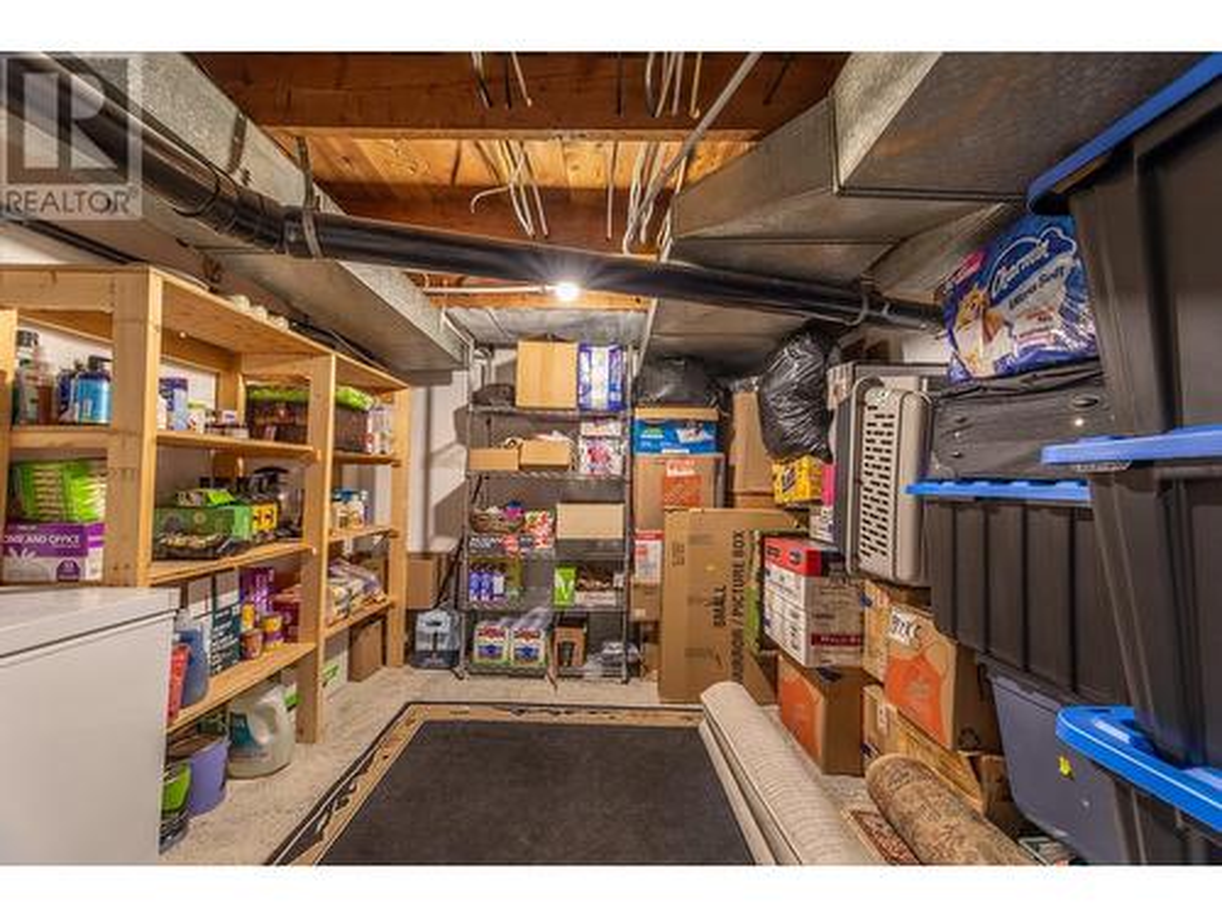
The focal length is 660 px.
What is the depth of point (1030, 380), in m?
1.610
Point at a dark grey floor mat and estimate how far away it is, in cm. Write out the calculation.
Position in the image: (543, 800)
Opposite edges: (362, 805), (724, 795)
Apparent size = sqrt((724 - 362)**2 + (805 - 795)**2) = 362 px
Actual size ~ 135.6 cm
Distance = focal length * actual size / apparent size = 660 * 135.6 / 362 = 247.2 cm
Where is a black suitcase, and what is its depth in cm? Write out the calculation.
Position in the image: (1017, 421)
Opposite edges: (932, 451), (1105, 394)
Apparent size = sqrt((1105 - 932)**2 + (451 - 394)**2) = 182 px
Actual size ~ 46.1 cm
Distance = focal length * actual size / apparent size = 660 * 46.1 / 182 = 167.2 cm
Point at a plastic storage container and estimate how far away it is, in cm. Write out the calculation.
Position in the image: (1025, 580)
Opposite edges: (949, 482), (1118, 703)
Apparent size = sqrt((1118 - 949)**2 + (703 - 482)**2) = 278 px
Actual size ~ 67.5 cm
Distance = focal length * actual size / apparent size = 660 * 67.5 / 278 = 160.3 cm
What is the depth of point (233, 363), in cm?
294.0
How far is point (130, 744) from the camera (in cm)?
172.5
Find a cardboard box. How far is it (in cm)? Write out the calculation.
Position in the image: (709, 602)
Opposite edges: (697, 700), (717, 509)
Apparent size = sqrt((717 - 697)**2 + (700 - 509)**2) = 192 px
Actual size ~ 102.6 cm
Distance = focal length * actual size / apparent size = 660 * 102.6 / 192 = 352.7 cm
